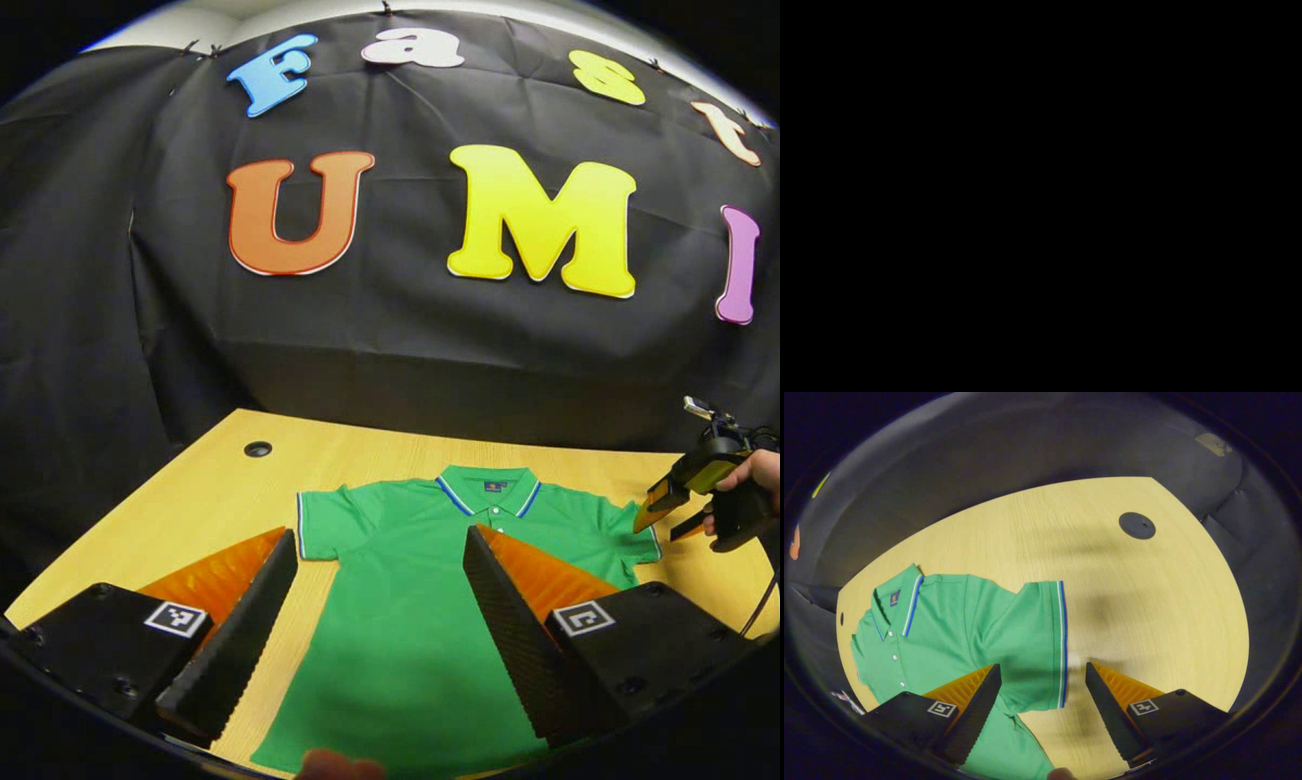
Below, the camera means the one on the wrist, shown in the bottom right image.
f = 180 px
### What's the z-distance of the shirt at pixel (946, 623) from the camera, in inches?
7.4

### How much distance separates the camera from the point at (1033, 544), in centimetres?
21.7

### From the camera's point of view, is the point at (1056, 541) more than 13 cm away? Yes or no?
Yes

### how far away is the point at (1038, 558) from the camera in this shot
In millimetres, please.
208

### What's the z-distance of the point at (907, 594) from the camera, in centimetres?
21.1

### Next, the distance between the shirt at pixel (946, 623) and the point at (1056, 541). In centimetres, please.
18.3

